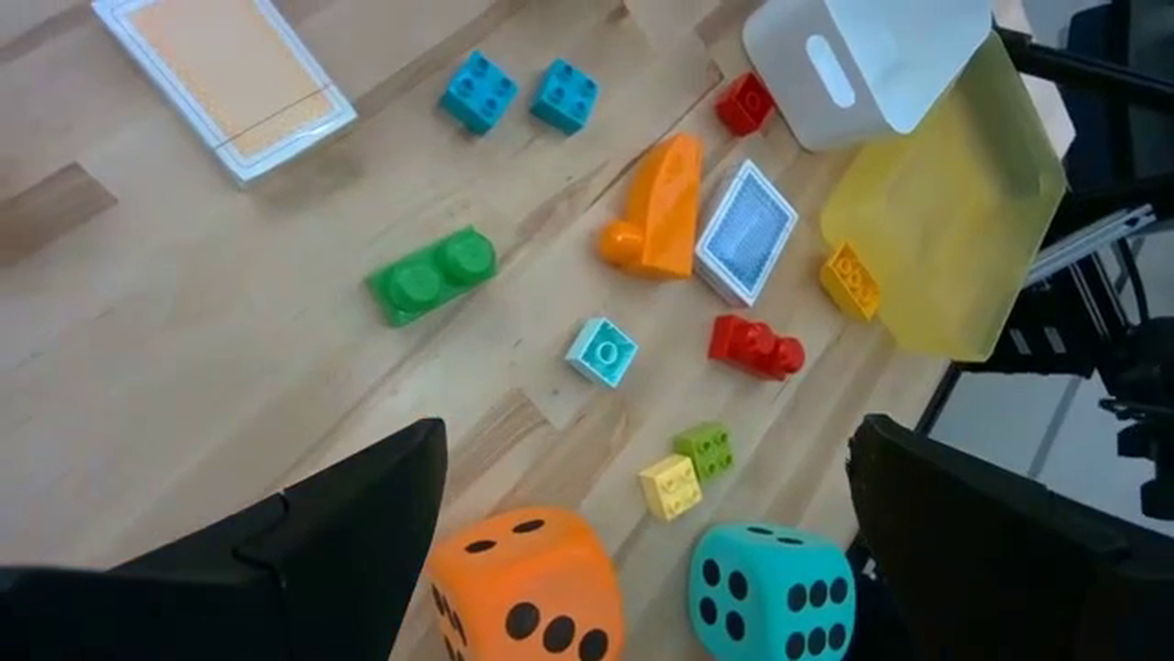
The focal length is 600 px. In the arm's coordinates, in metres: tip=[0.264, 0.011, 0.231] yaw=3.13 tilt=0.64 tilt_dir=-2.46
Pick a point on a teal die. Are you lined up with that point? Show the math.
Teal die: at (773, 588)
Where the gripper would land, going straight down: (390, 390)
Error right in the image ≈ 0.207 m
Error up in the image ≈ -0.122 m
Image right, in the arm's axes = (cos(yaw), sin(yaw)) = (cos(3.13), sin(3.13)) = (-1.000, 0.012)
Image up, in the arm's axes = (-sin(yaw), cos(yaw)) = (-0.012, -1.000)
Move = error right × image right + error up × image up = 0.207 × (-1.000, 0.012) + (-0.122) × (-0.012, -1.000) = (-0.206, 0.124) m
New position = tip + move = (0.264, 0.011) + (-0.206, 0.124) = (0.058, 0.135) m
Distance to move = √((-0.206)² + 0.124²) = 0.240 m
Lined up (within 0.02 m)? 0.240 ≥ 0.02, so no
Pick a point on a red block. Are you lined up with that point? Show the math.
Red block: at (760, 351)
Where the gripper would land, going straight down: (390, 390)
Error right in the image ≈ 0.242 m
Error up in the image ≈ 0.022 m
Image right, in the arm's axes = (cos(yaw), sin(yaw)) = (cos(3.13), sin(3.13)) = (-1.000, 0.012)
Image up, in the arm's axes = (-sin(yaw), cos(yaw)) = (-0.012, -1.000)
Move = error right × image right + error up × image up = 0.242 × (-1.000, 0.012) + 0.022 × (-0.012, -1.000) = (-0.242, -0.019) m
New position = tip + move = (0.264, 0.011) + (-0.242, -0.019) = (0.022, -0.008) m
Distance to move = √((-0.242)² + (-0.019)²) = 0.243 m
Lined up (within 0.02 m)? 0.243 ≥ 0.02, so no
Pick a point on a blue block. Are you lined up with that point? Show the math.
Blue block: at (483, 90)
Where the gripper would land, going straight down: (390, 390)
Error right in the image ≈ 0.045 m
Error up in the image ≈ 0.169 m
Image right, in the arm's axes = (cos(yaw), sin(yaw)) = (cos(3.13), sin(3.13)) = (-1.000, 0.012)
Image up, in the arm's axes = (-sin(yaw), cos(yaw)) = (-0.012, -1.000)
Move = error right × image right + error up × image up = 0.045 × (-1.000, 0.012) + 0.169 × (-0.012, -1.000) = (-0.047, -0.168) m
New position = tip + move = (0.264, 0.011) + (-0.047, -0.168) = (0.217, -0.157) m
Distance to move = √((-0.047)² + (-0.168)²) = 0.174 m
Lined up (within 0.02 m)? 0.174 ≥ 0.02, so no
